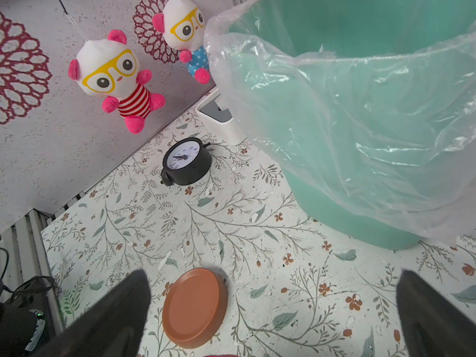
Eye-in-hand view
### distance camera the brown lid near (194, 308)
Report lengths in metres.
Around 0.322 m.

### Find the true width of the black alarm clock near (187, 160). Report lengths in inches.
3.8 in or so.

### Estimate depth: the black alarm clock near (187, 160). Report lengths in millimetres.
Depth: 498 mm.

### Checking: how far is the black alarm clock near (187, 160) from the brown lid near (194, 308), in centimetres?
It comes to 25.1 cm.

